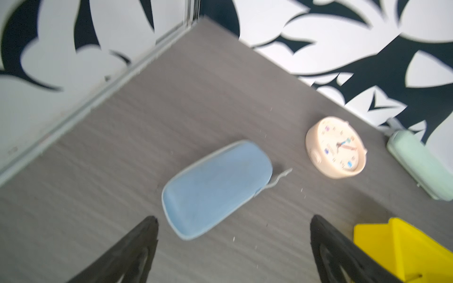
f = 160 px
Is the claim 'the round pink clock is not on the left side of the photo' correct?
yes
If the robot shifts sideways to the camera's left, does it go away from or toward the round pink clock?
away from
